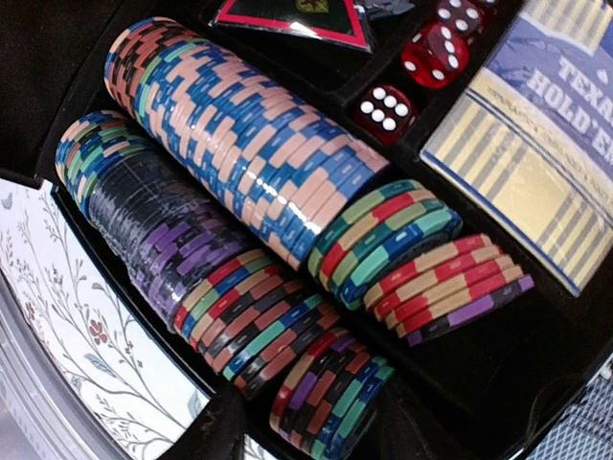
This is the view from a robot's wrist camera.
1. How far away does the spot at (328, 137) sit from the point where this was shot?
about 0.08 meters
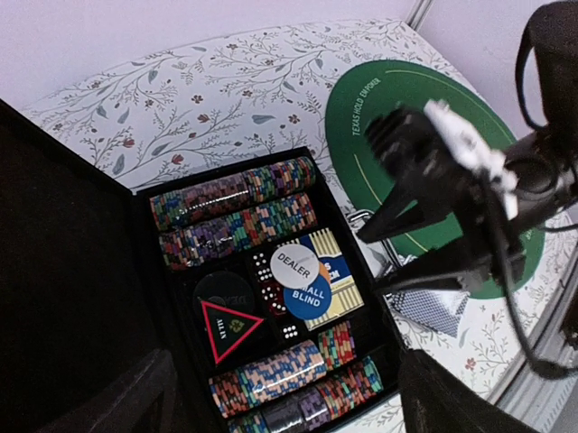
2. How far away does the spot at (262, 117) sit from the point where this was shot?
about 0.41 meters
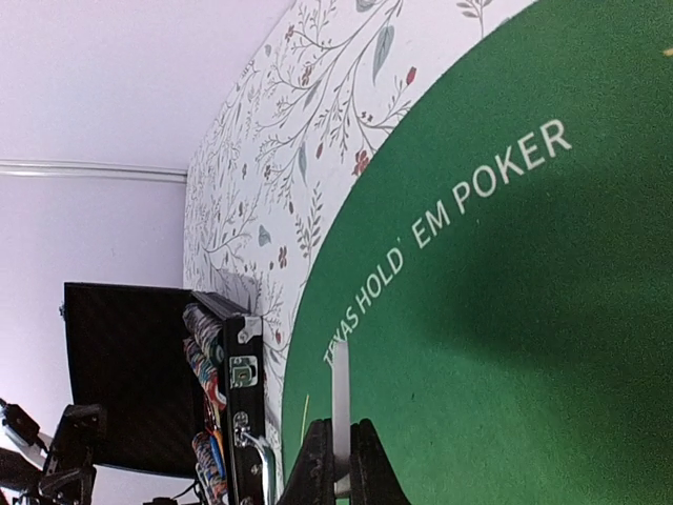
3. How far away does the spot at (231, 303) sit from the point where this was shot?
about 0.35 meters
